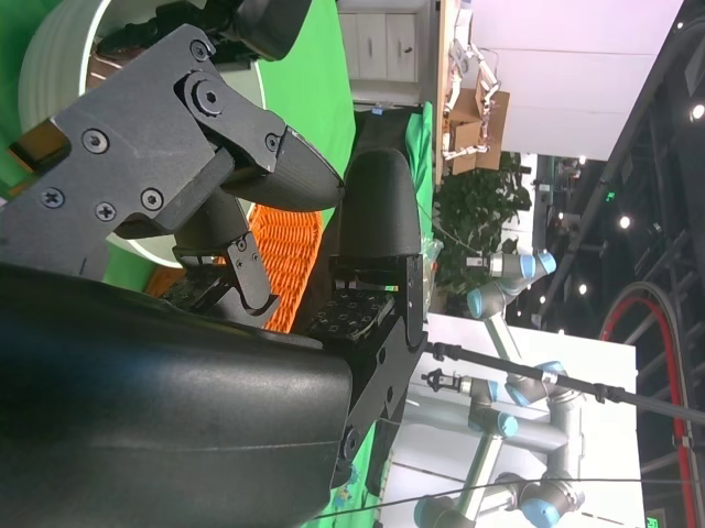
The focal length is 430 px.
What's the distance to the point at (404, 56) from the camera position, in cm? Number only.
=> 200.9
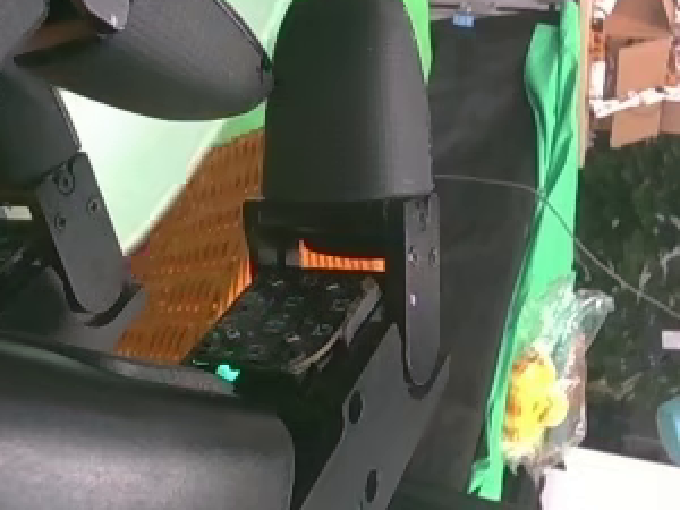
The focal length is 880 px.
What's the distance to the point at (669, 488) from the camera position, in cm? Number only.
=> 186.7
